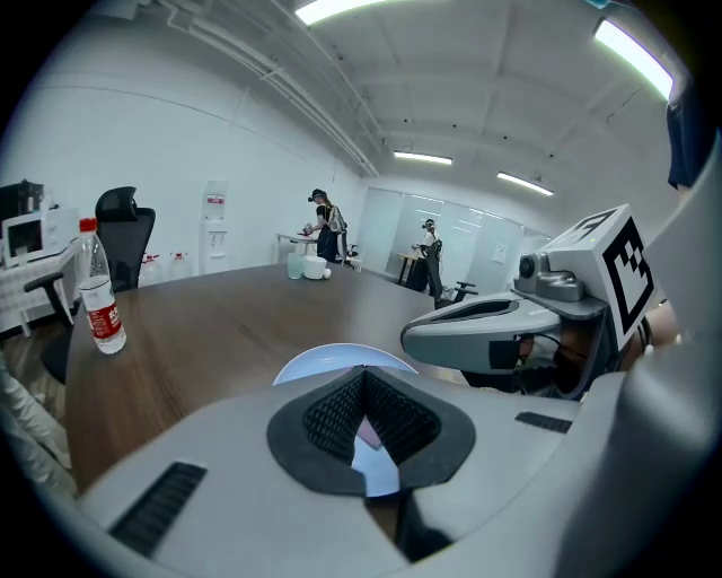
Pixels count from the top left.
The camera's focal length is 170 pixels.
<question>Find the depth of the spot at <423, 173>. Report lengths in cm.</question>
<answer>456.1</answer>
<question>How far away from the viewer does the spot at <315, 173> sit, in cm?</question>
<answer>324.1</answer>
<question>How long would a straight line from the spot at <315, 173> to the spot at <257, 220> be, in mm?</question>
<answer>1757</answer>
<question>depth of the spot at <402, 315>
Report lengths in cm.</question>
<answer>62.0</answer>
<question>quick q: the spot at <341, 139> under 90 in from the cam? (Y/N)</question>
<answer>N</answer>
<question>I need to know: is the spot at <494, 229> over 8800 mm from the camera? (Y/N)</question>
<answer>N</answer>
